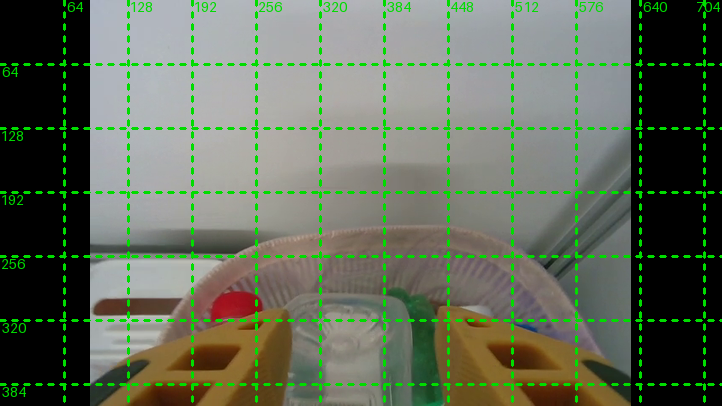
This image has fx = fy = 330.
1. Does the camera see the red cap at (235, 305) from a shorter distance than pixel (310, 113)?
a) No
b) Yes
b
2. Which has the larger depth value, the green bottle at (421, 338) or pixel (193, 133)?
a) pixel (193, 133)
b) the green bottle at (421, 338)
a
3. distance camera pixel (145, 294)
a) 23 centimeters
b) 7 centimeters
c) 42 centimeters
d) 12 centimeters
c
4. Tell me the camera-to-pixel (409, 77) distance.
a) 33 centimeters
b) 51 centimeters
a
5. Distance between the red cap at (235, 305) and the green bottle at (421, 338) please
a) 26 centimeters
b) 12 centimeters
b
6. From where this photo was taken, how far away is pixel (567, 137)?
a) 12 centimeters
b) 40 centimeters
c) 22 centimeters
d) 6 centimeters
b
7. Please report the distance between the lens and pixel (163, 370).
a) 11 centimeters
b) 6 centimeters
b
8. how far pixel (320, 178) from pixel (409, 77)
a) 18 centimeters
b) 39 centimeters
a
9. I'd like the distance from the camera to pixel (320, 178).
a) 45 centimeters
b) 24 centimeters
a
